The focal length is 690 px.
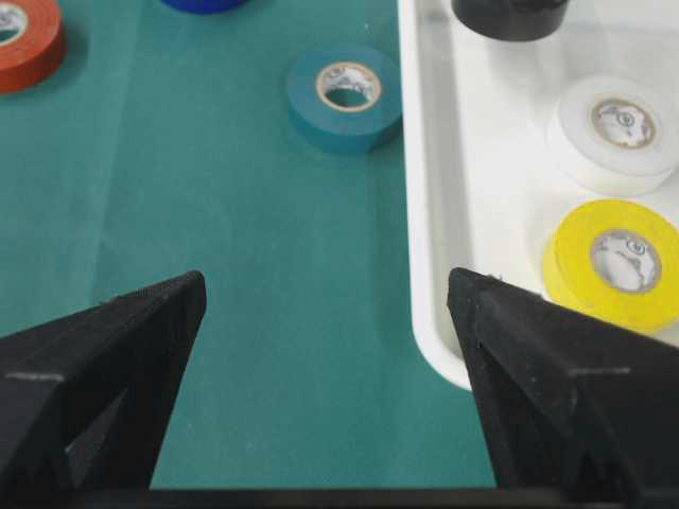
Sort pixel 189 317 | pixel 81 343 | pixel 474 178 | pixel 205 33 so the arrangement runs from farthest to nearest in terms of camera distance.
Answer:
pixel 205 33 > pixel 474 178 > pixel 189 317 > pixel 81 343

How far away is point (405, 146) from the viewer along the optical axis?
34.4 cm

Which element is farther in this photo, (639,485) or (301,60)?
(301,60)

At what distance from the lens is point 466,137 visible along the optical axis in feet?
1.303

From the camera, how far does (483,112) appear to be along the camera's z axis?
40.7 centimetres

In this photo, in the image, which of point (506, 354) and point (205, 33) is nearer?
point (506, 354)

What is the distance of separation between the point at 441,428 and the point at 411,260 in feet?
0.260

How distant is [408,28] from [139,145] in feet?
0.532

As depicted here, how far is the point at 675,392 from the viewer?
3.29 inches

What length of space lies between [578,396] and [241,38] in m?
0.380

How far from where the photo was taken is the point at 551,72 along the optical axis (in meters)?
0.428

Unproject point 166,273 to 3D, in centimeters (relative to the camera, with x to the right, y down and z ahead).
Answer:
(-8.4, 0.4, 34.4)

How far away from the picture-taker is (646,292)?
1.101ft

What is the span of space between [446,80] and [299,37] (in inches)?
3.72

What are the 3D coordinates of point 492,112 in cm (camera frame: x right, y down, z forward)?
(9.4, -9.0, 40.8)

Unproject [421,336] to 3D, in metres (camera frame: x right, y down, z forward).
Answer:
(0.038, 0.032, 0.300)

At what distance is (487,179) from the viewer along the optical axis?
384 mm

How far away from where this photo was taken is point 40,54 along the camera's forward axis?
38.4 cm

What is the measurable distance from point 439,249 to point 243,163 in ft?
0.384

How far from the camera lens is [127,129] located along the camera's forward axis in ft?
1.259

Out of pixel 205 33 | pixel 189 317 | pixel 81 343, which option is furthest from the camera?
pixel 205 33

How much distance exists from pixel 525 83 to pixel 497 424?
33.9 cm
